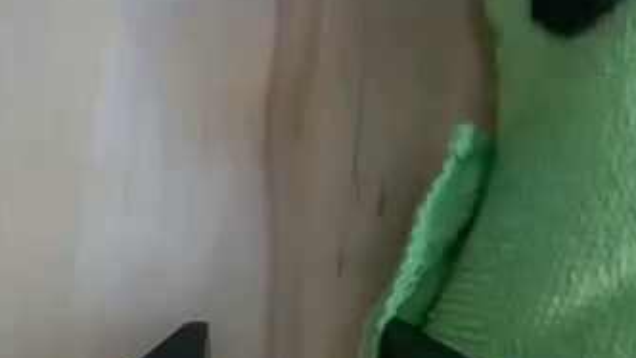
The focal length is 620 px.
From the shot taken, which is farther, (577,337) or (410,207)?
(410,207)

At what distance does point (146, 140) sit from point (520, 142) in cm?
7.0

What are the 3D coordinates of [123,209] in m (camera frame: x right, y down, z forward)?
(-0.035, 0.005, 0.109)

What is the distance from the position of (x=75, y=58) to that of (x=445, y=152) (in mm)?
76

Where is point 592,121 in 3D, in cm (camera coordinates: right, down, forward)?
(4.7, -1.0, 11.7)

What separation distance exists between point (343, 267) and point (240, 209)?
0.89 inches

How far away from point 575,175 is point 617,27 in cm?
2.8

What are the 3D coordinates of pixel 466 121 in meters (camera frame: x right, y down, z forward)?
(0.030, -0.012, 0.137)

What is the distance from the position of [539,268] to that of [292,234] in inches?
1.69

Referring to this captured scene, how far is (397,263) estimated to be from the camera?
12.3 cm

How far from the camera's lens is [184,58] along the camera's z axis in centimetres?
12.3

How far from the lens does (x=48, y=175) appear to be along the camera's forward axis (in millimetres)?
110

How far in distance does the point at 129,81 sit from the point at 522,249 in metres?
0.08

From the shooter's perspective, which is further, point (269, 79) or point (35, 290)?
point (269, 79)

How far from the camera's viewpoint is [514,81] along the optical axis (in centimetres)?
13.0

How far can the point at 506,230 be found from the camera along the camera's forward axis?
11.4 cm

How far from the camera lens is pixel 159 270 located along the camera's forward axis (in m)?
0.11

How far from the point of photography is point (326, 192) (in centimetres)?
12.3

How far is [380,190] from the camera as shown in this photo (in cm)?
12.7

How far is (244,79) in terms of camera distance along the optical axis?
0.12 m

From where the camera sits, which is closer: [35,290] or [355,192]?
[35,290]
